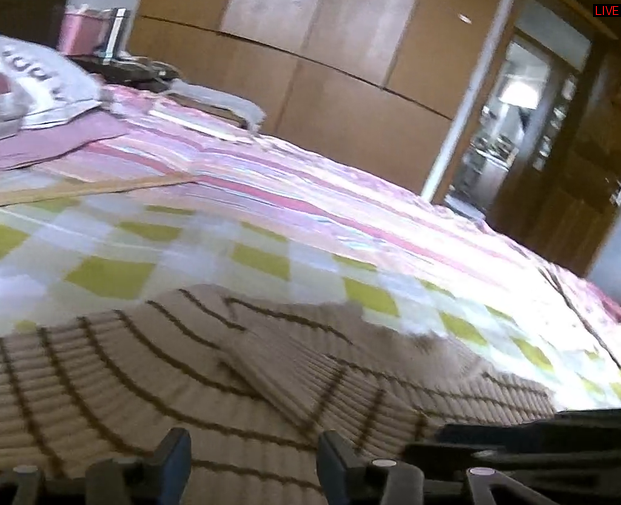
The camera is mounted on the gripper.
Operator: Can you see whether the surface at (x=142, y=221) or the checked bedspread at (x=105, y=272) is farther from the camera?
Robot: surface at (x=142, y=221)
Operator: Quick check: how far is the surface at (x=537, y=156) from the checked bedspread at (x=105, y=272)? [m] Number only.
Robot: 4.33
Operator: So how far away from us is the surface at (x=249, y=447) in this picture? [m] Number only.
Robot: 0.21
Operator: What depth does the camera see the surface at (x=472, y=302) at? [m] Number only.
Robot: 0.58
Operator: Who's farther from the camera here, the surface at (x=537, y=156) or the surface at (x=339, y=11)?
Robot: surface at (x=537, y=156)
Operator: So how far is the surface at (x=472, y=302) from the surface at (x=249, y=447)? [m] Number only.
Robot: 0.45
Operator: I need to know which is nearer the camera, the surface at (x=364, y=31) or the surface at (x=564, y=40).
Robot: surface at (x=364, y=31)
